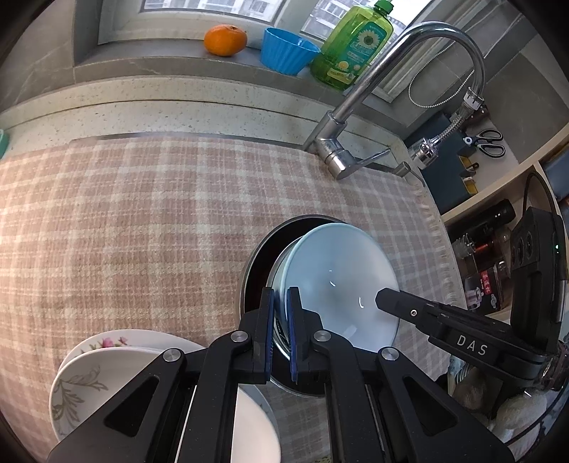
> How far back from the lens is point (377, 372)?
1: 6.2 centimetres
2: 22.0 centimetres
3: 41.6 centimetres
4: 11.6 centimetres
1
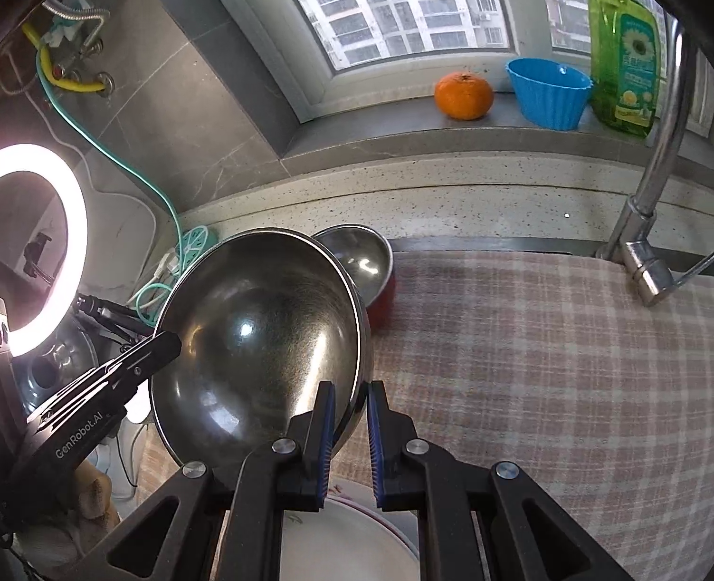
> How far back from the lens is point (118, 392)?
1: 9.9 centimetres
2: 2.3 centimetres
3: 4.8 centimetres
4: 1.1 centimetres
1
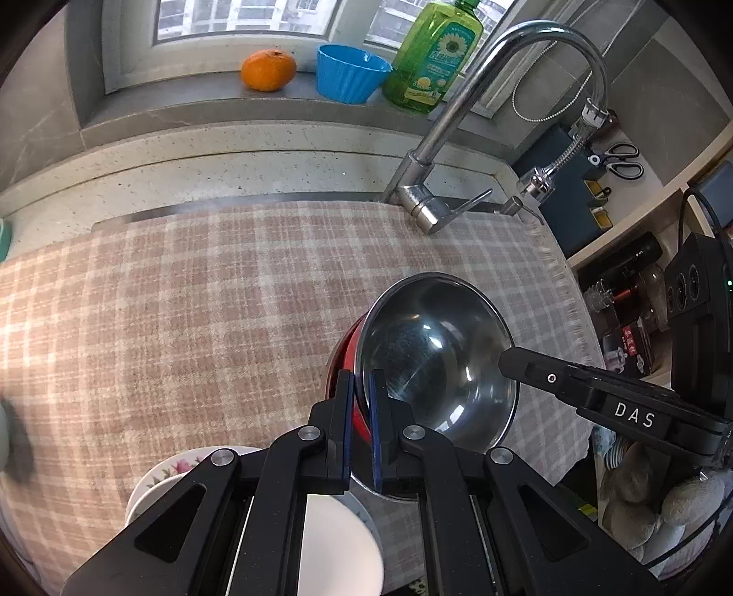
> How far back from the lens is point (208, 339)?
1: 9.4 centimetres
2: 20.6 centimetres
2
